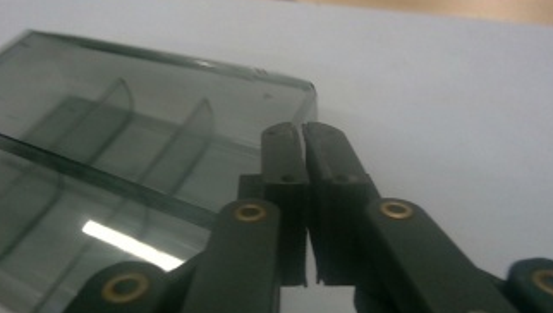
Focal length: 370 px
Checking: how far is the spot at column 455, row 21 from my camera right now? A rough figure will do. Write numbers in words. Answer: Twenty-six centimetres.
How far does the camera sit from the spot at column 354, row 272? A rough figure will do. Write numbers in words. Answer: Eight centimetres.
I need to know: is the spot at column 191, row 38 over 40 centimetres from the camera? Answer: No.
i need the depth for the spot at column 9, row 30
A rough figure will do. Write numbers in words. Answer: Thirty-three centimetres.
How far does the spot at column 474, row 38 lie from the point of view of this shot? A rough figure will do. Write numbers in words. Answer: Twenty-four centimetres.
